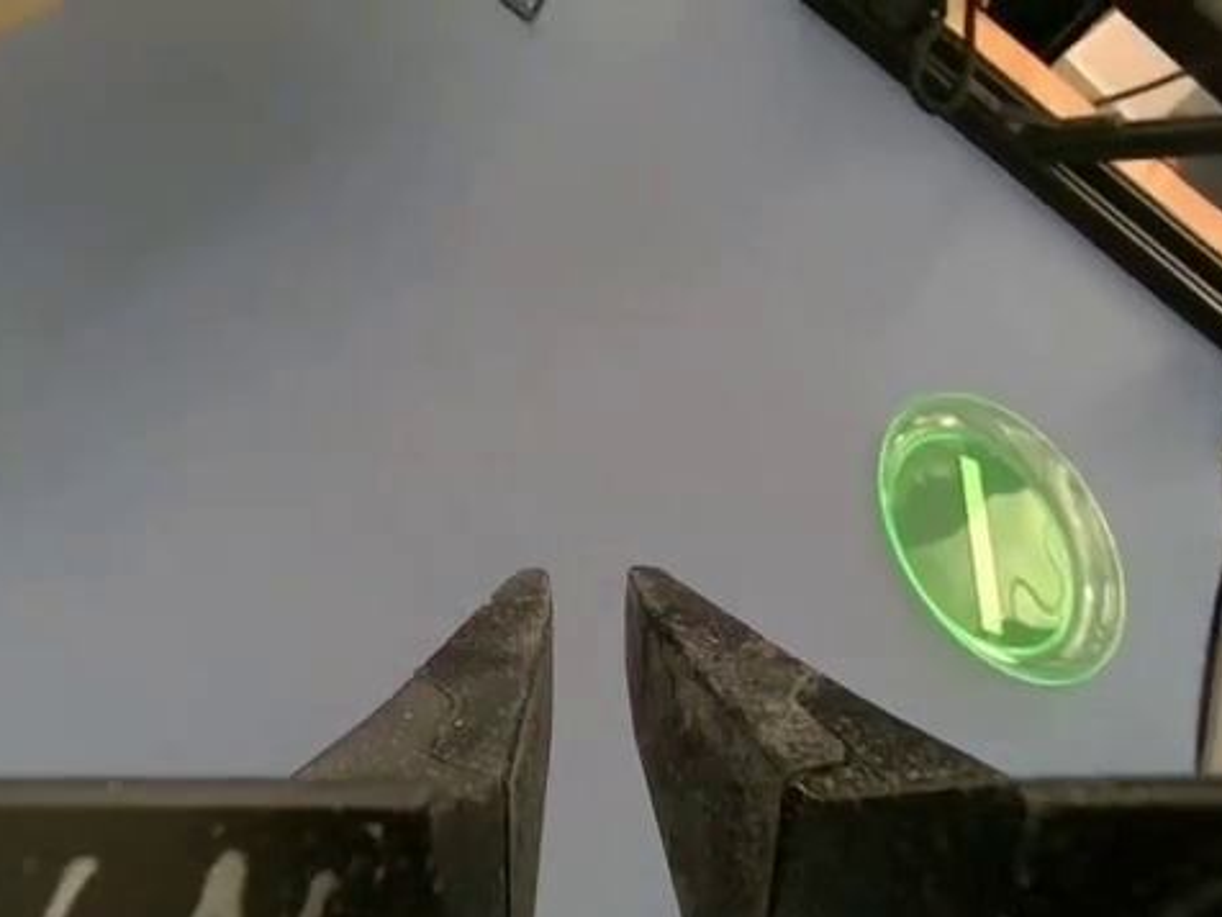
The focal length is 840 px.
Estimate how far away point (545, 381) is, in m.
0.367
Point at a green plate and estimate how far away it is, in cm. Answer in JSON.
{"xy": [992, 517], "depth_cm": 42.8}
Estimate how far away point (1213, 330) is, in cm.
59.0
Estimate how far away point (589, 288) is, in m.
0.400
